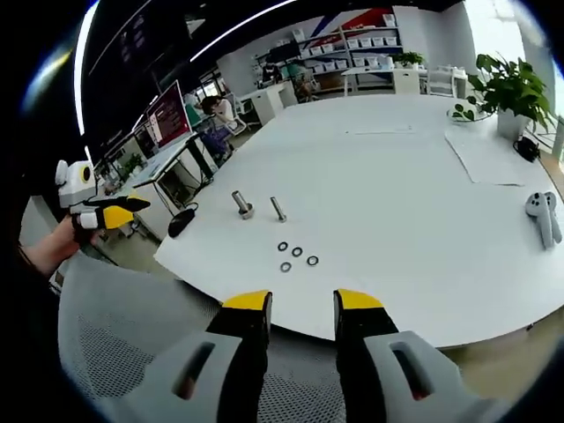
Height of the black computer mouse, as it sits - 1 inch
